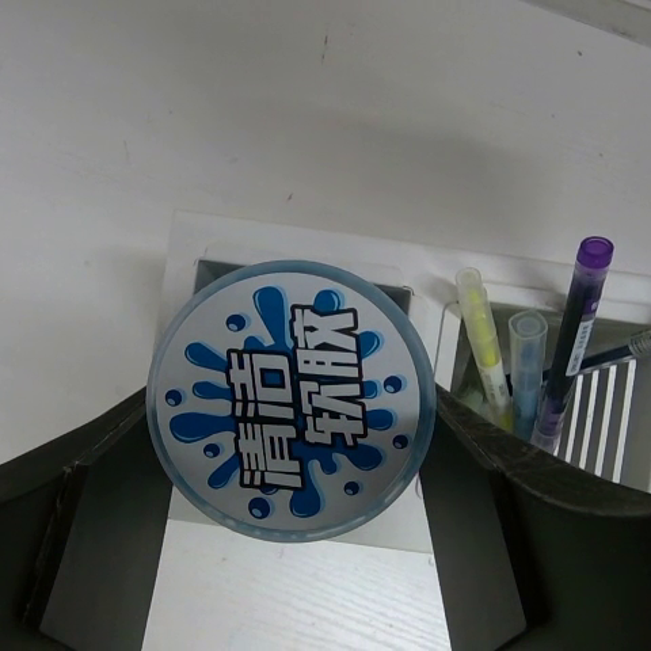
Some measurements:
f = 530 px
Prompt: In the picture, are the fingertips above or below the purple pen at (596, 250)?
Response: Below.

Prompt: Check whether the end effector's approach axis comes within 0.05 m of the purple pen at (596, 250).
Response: Nope.

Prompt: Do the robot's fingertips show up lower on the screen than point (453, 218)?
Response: Yep.

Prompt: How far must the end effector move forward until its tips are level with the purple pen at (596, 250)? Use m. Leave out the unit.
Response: 0.036

